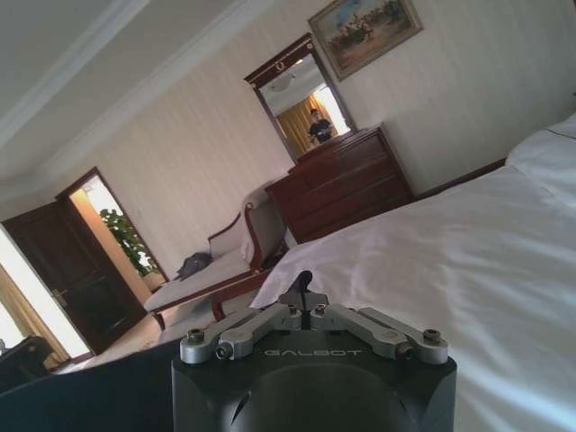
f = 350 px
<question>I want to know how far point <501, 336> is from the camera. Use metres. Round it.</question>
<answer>0.58 metres.</answer>
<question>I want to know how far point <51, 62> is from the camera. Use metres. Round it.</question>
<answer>2.90 metres.</answer>
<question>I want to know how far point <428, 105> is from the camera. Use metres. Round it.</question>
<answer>3.08 metres.</answer>
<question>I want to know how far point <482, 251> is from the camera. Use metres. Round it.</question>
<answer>0.86 metres.</answer>
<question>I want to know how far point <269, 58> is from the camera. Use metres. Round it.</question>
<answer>3.36 metres.</answer>
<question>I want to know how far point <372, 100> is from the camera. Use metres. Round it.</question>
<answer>3.21 metres.</answer>
